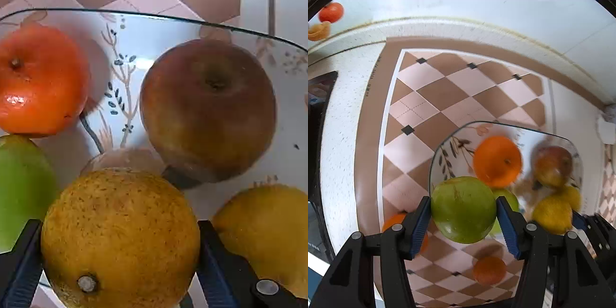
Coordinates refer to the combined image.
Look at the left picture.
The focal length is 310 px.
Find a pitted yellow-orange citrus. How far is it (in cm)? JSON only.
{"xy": [118, 245], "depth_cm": 9.0}
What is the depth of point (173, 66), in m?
0.122
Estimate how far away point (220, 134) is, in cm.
11.4
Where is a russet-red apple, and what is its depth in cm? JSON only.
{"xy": [208, 110], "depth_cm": 11.4}
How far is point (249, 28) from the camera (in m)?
0.178
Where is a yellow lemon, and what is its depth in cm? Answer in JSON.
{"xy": [276, 237], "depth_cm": 10.1}
